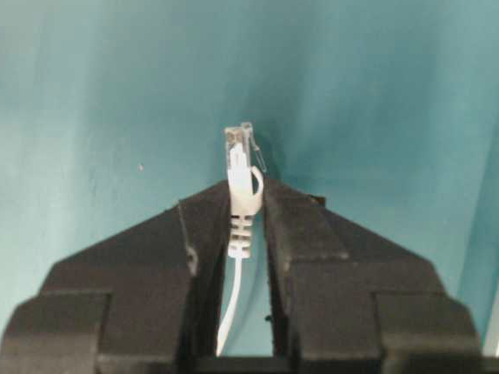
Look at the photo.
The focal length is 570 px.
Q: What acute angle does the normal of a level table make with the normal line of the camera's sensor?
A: 6°
